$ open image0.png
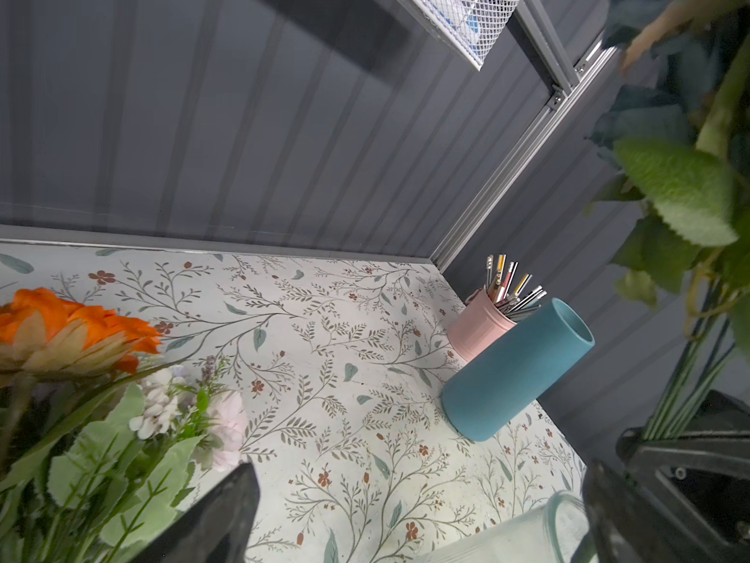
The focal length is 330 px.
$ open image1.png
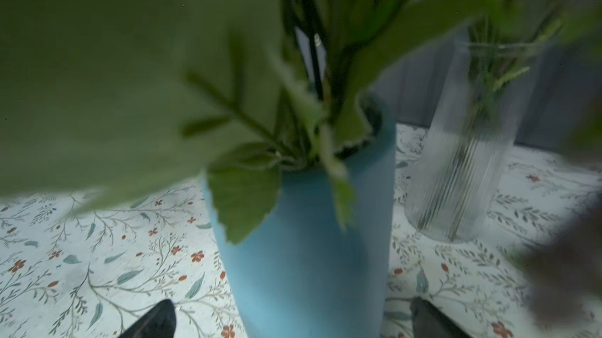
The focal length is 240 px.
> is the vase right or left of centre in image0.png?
right
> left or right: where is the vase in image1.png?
right
